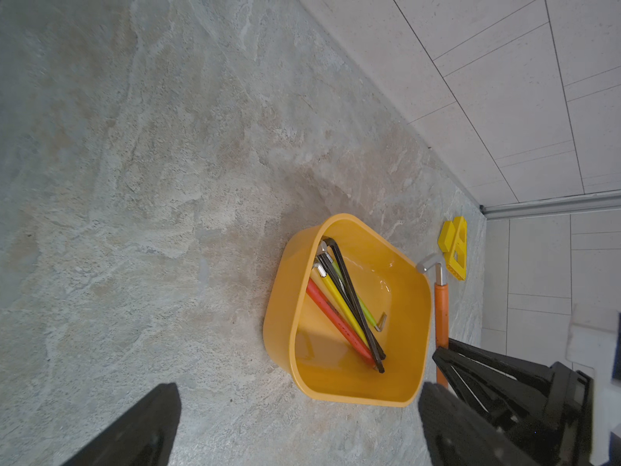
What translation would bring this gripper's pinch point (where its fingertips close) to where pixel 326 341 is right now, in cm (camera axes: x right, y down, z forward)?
(2.2, 7.2, 22.5)

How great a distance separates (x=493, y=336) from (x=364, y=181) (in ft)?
2.10

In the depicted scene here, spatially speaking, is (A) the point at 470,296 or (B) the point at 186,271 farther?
(A) the point at 470,296

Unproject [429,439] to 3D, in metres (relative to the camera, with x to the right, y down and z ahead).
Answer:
(0.040, 0.066, 0.087)

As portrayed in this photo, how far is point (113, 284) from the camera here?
18.2 centimetres

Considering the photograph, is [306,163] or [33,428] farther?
[306,163]

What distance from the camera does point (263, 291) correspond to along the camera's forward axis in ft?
0.87

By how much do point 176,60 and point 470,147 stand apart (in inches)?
22.34

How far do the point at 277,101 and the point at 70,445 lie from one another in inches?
12.73

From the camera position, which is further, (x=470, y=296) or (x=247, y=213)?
(x=470, y=296)

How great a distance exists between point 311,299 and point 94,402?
20.4 centimetres

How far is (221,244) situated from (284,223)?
0.08 m

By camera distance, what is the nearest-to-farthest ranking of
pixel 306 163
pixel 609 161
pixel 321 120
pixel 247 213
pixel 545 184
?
pixel 247 213 → pixel 306 163 → pixel 321 120 → pixel 609 161 → pixel 545 184

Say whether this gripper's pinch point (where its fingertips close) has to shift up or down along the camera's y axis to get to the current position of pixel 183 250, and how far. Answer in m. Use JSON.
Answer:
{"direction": "up", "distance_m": 0.040}

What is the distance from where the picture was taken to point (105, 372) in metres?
0.17

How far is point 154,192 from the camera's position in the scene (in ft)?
0.67

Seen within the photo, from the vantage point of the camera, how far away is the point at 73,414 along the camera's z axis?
161 mm

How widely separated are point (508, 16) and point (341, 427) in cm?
52.2

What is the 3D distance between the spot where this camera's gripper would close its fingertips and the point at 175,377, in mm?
165

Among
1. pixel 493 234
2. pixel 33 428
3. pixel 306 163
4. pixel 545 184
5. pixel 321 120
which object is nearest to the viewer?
pixel 33 428

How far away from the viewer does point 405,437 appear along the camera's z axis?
1.411 ft

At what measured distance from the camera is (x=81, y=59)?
180mm

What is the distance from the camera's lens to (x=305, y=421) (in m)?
0.29

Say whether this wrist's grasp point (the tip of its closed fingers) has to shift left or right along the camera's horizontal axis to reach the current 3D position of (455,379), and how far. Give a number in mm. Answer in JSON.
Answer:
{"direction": "right", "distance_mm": 146}

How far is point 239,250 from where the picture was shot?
0.821 feet

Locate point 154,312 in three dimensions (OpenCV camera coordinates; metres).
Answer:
(-0.123, 0.058, 0.198)

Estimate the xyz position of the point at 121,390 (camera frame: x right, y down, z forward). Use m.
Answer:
(-0.138, 0.108, 0.180)
